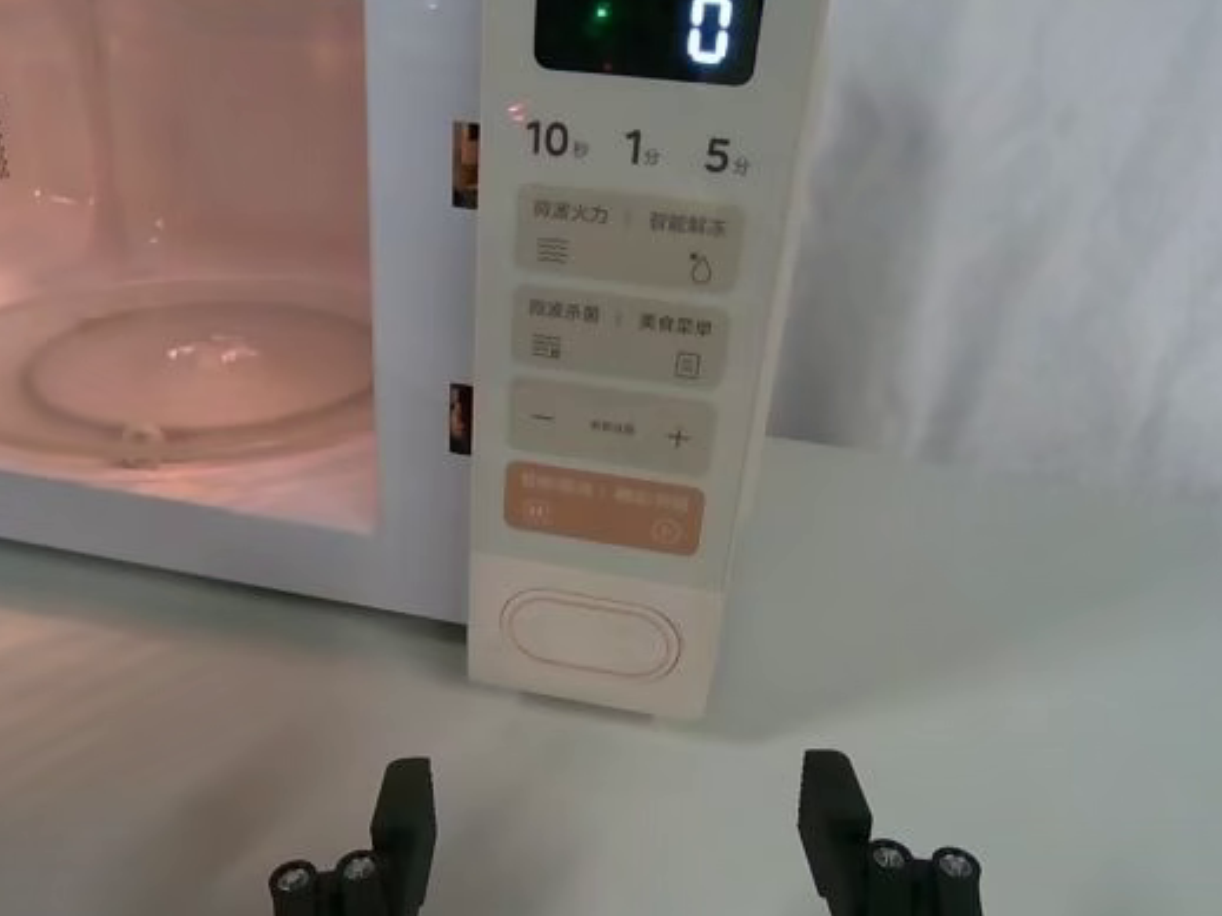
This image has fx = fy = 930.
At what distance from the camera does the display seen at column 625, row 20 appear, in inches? Approx. 8.4 in.
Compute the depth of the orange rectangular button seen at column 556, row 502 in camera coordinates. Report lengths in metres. Approx. 0.275 m.
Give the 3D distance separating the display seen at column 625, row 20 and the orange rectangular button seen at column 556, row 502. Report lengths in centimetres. Approx. 13.0 cm.
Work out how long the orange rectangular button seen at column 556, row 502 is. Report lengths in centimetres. Approx. 5.8 cm.
